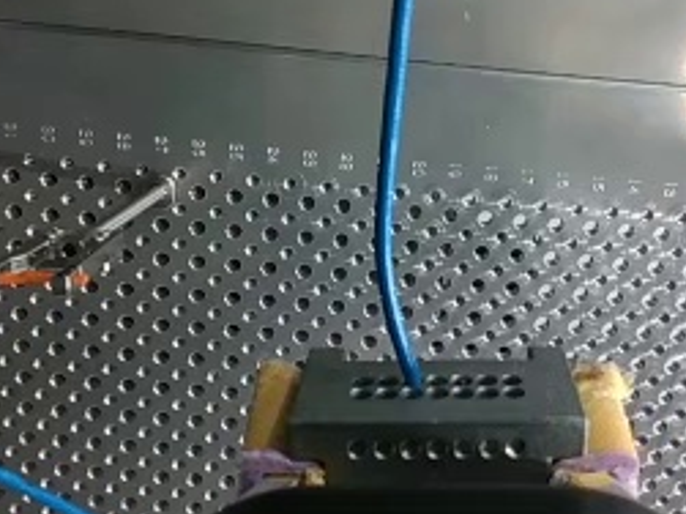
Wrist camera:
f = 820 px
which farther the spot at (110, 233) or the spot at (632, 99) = spot at (632, 99)
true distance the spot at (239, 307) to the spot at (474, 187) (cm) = 15.1
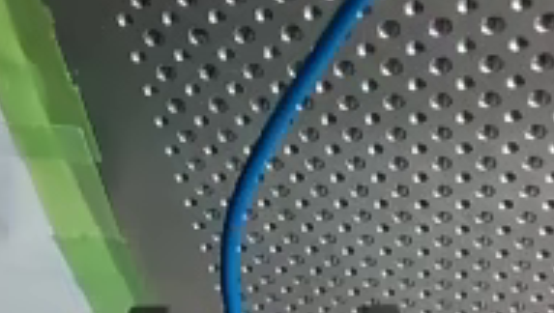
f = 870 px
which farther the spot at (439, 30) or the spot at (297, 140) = spot at (297, 140)
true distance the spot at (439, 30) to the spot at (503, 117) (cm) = 5.4
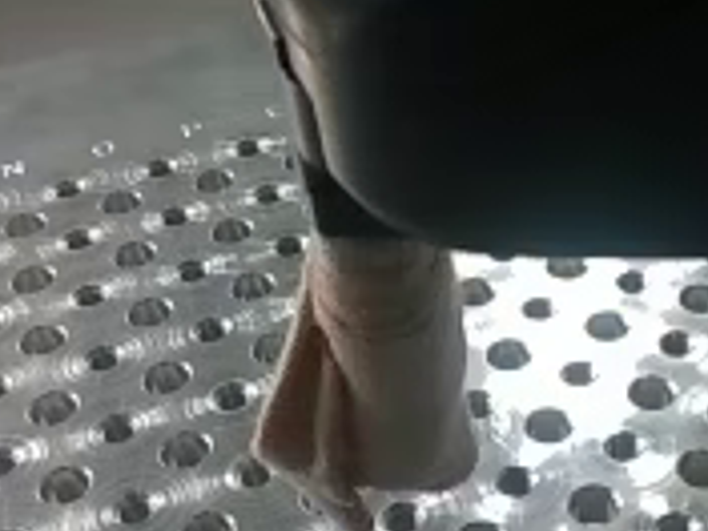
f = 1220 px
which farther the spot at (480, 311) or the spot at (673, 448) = spot at (480, 311)
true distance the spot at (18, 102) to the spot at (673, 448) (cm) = 19.2
